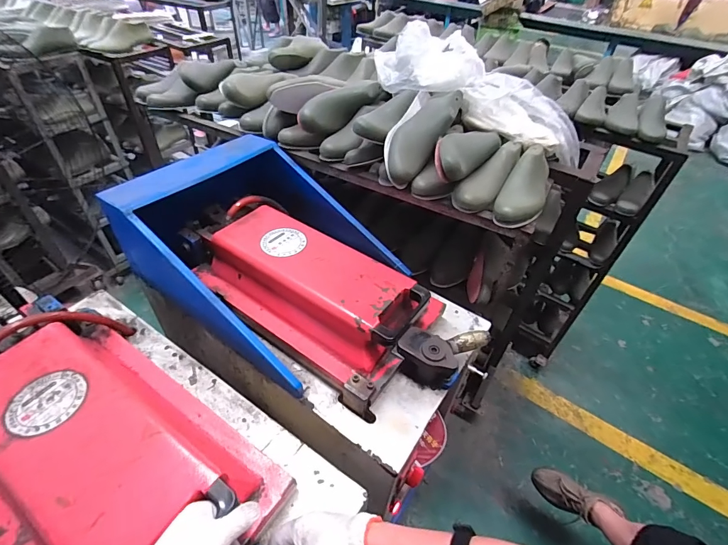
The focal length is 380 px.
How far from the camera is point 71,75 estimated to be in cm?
168.1

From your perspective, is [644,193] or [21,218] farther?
[21,218]

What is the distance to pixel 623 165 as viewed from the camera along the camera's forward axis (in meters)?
1.37

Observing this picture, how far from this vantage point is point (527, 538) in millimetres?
1318

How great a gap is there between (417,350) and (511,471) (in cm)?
107.9

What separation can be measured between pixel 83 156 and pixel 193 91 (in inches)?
36.44

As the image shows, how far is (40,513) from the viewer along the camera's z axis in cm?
43.7

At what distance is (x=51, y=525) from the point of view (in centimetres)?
43.0

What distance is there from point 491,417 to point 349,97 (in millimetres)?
1330

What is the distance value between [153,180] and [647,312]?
2531mm

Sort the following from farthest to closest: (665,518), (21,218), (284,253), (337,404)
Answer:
1. (21,218)
2. (665,518)
3. (284,253)
4. (337,404)

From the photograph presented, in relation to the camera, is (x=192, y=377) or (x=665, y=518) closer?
(x=192, y=377)

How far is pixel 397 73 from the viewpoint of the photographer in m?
0.92

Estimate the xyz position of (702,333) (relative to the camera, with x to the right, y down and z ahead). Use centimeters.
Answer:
(183.9, 33.3, 206.2)

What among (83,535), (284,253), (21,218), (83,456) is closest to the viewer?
(83,535)

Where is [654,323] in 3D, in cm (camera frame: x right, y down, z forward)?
(164.2, 28.6, 214.4)

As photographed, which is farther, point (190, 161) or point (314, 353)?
point (190, 161)

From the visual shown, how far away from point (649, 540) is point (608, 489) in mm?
674

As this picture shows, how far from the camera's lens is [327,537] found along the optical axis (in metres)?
0.46

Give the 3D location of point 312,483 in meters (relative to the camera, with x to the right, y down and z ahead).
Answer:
(-0.081, 0.331, 0.594)

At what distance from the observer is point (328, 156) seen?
92.7cm

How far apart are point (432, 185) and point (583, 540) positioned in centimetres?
132.5

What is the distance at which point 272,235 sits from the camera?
2.684 ft
